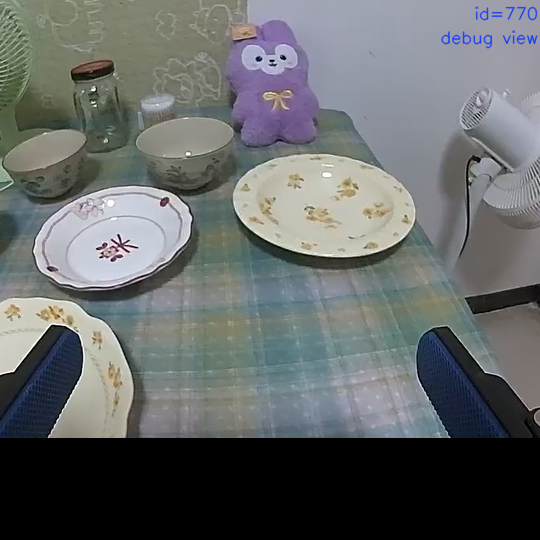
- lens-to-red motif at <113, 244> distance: 17 inches
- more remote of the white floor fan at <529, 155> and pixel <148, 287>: the white floor fan at <529, 155>
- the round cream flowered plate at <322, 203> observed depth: 20 inches
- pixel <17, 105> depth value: 28 inches
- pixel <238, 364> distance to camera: 13 inches
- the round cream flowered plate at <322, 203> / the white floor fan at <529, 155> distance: 18 inches
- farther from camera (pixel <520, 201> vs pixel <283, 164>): pixel <520, 201>
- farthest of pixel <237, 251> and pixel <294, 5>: pixel <294, 5>
